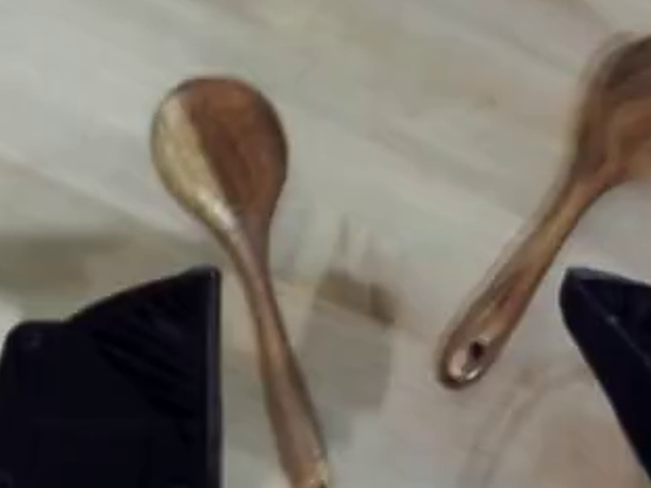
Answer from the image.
Query: The point at <480, 245> further away than the point at <157, 222>? (Y/N)
Result: Y.
Query: Of the point at <531, 176> and the point at <307, 424>, is the latter farther from the camera? (Y/N)
Result: N.
Query: How far apart, point to point, are the point at <631, 92> and the point at <345, 188>?
Result: 7.4 inches.
Query: What distance is there between the point at <480, 245> and the point at <531, 176>?
Result: 2.1 inches.
